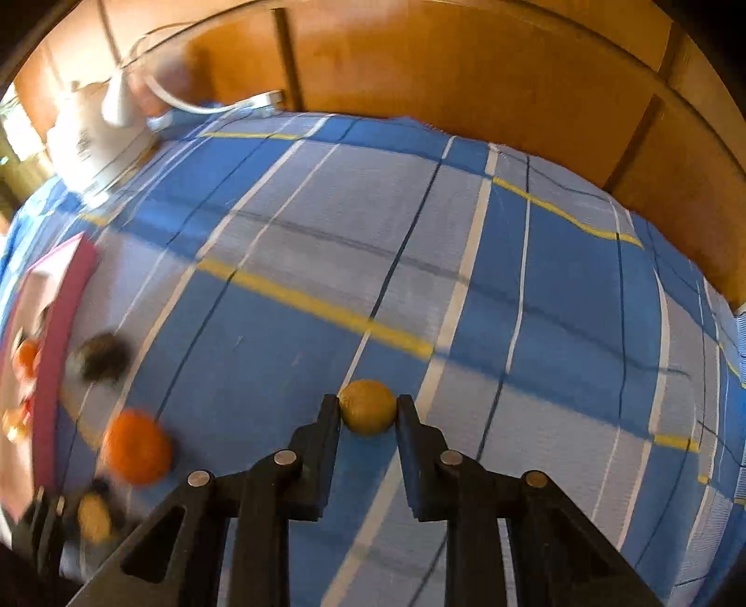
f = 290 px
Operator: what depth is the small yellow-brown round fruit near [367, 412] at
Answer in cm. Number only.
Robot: 10.7
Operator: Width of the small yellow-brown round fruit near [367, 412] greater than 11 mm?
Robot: Yes
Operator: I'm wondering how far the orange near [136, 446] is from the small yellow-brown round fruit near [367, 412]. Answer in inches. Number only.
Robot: 4.6
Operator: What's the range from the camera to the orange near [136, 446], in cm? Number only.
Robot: 9.9
